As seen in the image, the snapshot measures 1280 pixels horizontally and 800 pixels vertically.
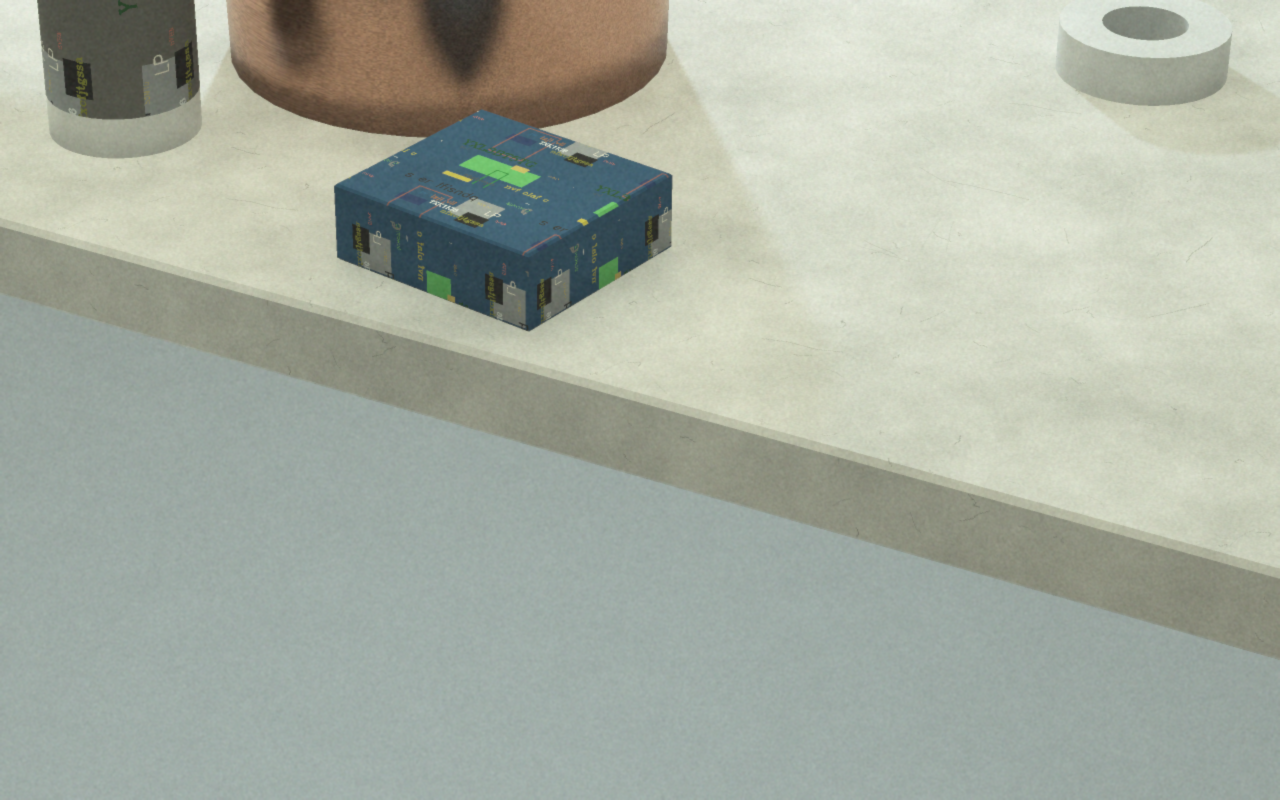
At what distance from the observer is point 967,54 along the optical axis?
3.943ft

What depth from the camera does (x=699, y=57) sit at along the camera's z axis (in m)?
1.20

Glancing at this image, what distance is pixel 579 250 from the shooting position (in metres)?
1.02

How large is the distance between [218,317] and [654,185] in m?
0.15

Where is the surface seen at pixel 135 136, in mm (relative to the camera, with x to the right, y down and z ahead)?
(-176, -92, 1114)

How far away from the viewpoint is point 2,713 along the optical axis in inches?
87.16

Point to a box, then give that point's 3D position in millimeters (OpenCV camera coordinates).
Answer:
[504,218], at (-43, -58, 1017)

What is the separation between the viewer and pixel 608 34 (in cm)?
114.2

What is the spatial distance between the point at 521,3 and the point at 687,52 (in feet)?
0.35

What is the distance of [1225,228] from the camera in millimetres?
1078

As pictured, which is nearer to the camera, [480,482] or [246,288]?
[246,288]

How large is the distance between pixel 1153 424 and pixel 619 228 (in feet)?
0.61

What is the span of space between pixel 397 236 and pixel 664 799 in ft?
3.79

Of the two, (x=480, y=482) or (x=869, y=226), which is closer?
(x=869, y=226)

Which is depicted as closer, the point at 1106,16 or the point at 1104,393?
the point at 1104,393

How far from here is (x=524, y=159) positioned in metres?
1.05

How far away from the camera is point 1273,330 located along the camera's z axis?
1.01 metres

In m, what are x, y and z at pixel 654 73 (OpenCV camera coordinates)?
(0.005, -0.121, 1.181)
